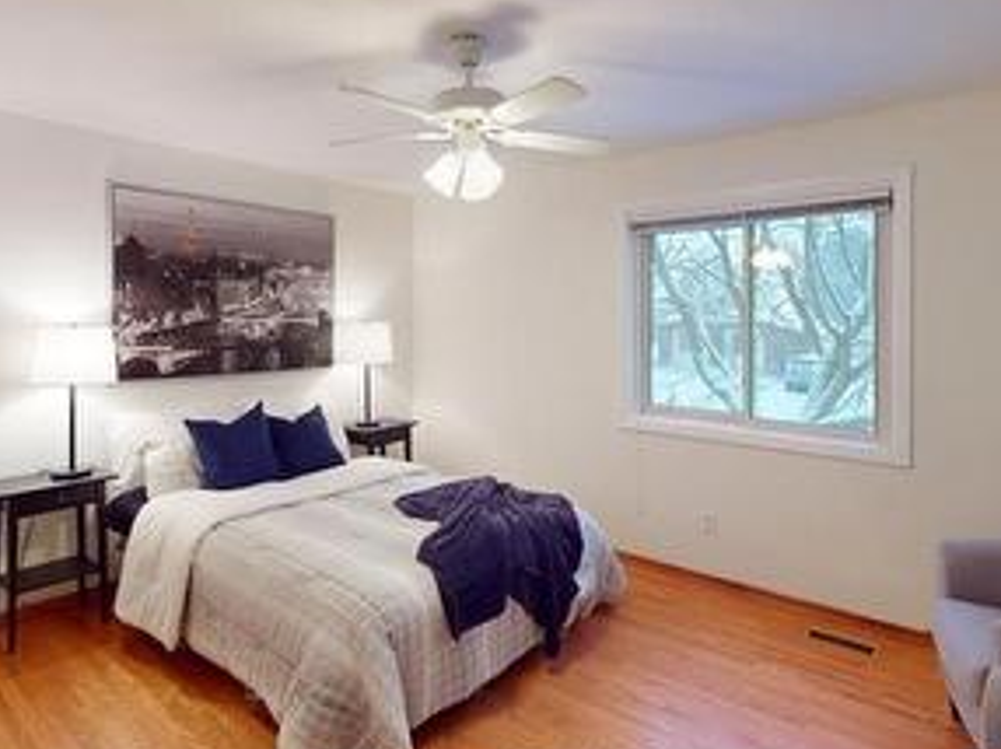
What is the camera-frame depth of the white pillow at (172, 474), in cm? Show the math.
Edge pixels: (144, 475), (196, 463)
Actual size parallel to the image plane ≈ 25.9 cm
Size in the image = √((196 - 144)² + (475 - 463)²) = 53 px
Focal length ≈ 680 px
Depth = focal length · actual size / size in the image = 680 · 25.9 / 53 = 332.3 cm
